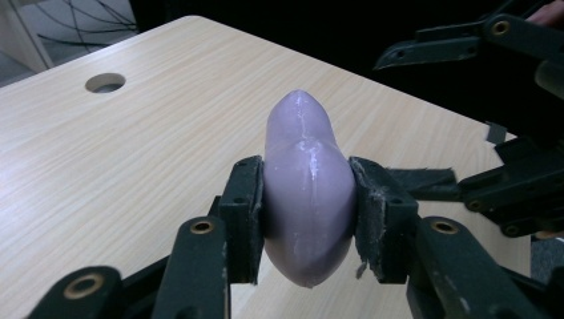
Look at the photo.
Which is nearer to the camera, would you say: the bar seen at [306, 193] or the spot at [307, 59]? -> The bar seen at [306, 193] is in front.
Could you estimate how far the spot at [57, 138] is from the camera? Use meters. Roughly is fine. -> Somewhere near 0.32 meters.
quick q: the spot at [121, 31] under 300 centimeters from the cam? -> Yes.
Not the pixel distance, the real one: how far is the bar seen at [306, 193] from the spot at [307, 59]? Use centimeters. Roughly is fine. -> ~47 centimeters
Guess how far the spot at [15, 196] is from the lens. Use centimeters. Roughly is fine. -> Approximately 26 centimeters.
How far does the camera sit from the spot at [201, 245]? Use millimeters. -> Maybe 63 millimeters.
